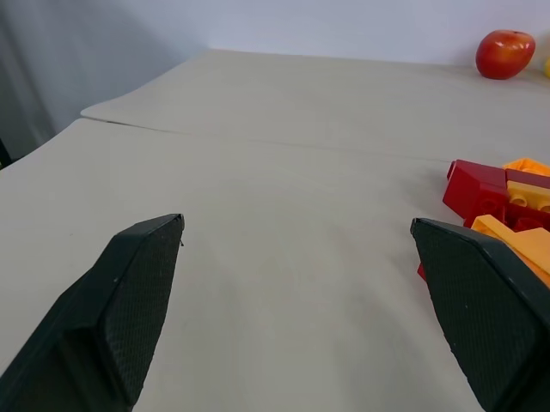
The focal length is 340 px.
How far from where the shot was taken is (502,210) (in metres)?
0.20

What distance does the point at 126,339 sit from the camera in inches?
2.55

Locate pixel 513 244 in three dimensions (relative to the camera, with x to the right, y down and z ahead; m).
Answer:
(0.114, 0.018, 0.160)

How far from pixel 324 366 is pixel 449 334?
7.1 centimetres

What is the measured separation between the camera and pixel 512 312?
6.2 cm

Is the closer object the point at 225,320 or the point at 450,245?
the point at 450,245

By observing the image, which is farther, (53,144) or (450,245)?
(53,144)

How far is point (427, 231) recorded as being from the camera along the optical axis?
3.79 inches

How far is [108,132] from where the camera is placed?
336 mm

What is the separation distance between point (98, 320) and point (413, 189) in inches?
9.77

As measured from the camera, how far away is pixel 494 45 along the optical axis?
534mm

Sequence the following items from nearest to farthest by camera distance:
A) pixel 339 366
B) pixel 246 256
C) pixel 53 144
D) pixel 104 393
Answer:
pixel 104 393, pixel 339 366, pixel 246 256, pixel 53 144

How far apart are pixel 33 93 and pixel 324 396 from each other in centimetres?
96.0

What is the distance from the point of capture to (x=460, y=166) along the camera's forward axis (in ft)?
0.77

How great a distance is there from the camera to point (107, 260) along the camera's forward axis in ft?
0.23

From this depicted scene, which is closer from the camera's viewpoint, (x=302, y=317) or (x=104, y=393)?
(x=104, y=393)

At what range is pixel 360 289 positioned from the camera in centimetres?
17.6

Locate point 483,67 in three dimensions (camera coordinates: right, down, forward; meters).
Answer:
(0.347, -0.234, 0.557)

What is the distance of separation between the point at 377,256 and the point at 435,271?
109 millimetres

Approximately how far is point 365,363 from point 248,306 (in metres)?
0.06

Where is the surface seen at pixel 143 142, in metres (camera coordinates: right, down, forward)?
(-0.125, -0.062, 0.323)

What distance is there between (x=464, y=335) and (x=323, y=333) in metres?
0.09

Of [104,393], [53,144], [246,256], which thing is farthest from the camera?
[53,144]
